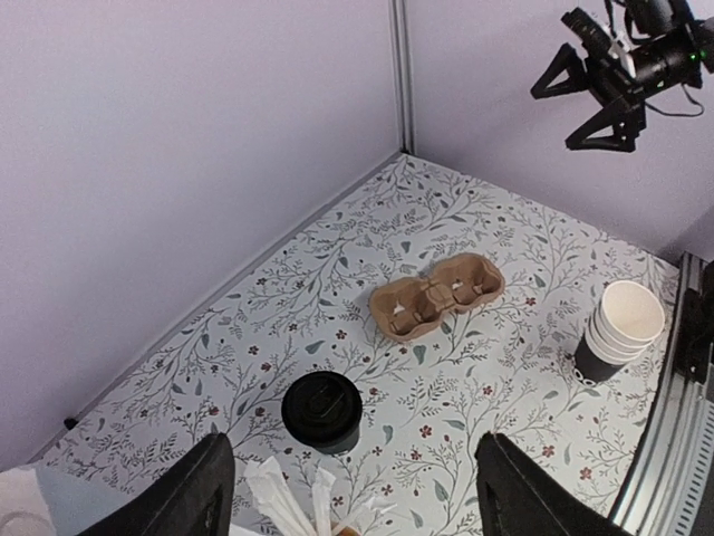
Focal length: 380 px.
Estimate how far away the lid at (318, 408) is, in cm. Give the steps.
Actual size: about 8.5 cm
Endpoints: (282, 408), (362, 408)
Size in the image = 362 - 282 = 80 px
Depth = focal length * actual size / size in the image = 380 * 8.5 / 80 = 40.4 cm
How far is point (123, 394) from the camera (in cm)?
53.8
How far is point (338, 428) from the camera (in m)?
0.37
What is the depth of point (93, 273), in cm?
48.1
